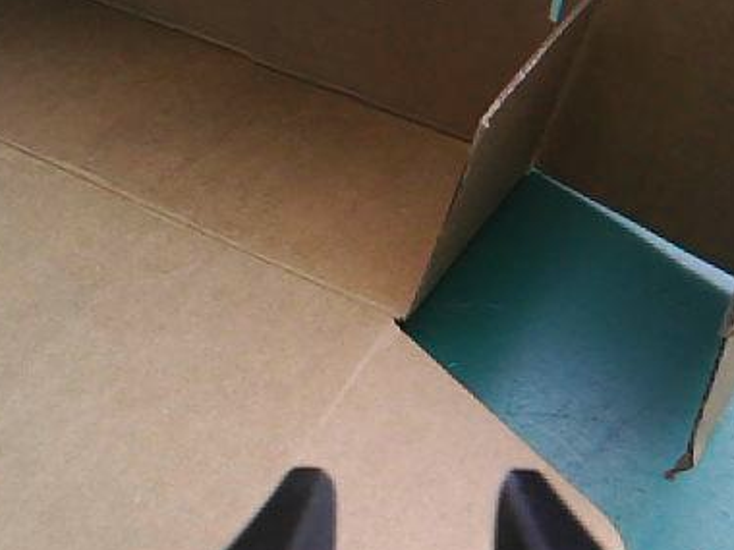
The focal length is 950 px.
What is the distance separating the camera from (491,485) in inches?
10.99

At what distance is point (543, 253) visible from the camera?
338mm

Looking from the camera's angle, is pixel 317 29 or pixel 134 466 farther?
pixel 317 29

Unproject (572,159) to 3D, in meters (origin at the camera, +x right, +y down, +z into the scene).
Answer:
(0.075, -0.042, 0.346)

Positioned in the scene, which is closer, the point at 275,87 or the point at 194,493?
the point at 194,493

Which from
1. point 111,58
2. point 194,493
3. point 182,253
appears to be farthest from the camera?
point 111,58

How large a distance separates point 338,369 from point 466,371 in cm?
4.1

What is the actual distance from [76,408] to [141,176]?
0.332 feet

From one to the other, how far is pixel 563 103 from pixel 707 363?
0.101m

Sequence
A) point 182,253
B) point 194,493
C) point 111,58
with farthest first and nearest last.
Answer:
1. point 111,58
2. point 182,253
3. point 194,493

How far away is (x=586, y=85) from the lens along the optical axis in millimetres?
320

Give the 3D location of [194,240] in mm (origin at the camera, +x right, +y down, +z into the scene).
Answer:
(-61, -12, 343)

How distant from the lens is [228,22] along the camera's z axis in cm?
40.0

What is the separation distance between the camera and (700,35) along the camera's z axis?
0.926 feet

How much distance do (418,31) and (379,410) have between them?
0.468ft

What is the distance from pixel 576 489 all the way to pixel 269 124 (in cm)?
18.9

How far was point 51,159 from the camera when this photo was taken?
1.216ft

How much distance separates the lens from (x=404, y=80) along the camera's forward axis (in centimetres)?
37.1

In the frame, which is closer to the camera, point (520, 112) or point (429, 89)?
point (520, 112)

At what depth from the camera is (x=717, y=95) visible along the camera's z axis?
29.2cm

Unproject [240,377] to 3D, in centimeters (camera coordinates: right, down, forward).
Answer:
(-4.0, 3.3, 30.6)

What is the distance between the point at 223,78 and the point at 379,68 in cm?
7.0

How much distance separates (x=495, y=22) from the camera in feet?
1.082
